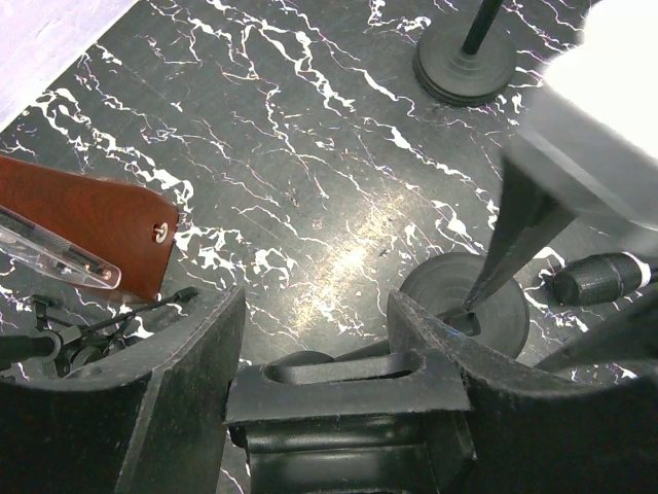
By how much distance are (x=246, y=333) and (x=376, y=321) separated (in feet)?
0.419

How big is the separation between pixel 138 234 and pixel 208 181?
0.102 meters

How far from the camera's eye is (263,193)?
16.54 inches

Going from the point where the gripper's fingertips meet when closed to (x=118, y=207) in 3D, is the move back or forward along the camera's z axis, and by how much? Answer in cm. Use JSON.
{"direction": "forward", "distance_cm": 17.1}

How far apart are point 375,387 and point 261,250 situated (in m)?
0.337

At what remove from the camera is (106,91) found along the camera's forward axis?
1.464 feet

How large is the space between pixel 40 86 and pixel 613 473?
22.40 inches

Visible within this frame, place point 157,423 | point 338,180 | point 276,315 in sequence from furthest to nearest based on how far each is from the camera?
point 338,180 > point 276,315 > point 157,423

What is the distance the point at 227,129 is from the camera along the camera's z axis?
43.5cm

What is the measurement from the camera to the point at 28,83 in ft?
1.419

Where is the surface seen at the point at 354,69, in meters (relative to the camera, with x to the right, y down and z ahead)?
(0.037, -0.201, 0.447)

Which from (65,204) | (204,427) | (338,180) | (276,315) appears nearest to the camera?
(204,427)

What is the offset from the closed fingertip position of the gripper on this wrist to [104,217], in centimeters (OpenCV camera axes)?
(-16.4, -4.3, 15.7)

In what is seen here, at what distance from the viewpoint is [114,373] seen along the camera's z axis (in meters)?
0.071

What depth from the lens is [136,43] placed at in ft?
1.500

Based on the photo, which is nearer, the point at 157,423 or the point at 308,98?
the point at 157,423

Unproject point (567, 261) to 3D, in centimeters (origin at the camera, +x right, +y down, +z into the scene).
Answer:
(24.7, 1.2, 40.2)

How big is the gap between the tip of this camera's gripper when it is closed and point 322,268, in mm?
255

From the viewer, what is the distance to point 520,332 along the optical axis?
1.116 ft

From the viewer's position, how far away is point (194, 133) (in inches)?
17.11

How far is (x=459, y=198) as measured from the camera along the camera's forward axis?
1.364 ft

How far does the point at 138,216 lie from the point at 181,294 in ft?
0.289

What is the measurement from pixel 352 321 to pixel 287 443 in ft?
1.021

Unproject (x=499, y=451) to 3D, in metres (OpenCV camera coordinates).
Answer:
(0.027, 0.030, 0.060)

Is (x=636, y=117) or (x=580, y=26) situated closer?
(x=636, y=117)

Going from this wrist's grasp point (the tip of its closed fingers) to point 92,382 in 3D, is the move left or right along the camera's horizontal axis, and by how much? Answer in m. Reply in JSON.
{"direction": "left", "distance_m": 0.033}
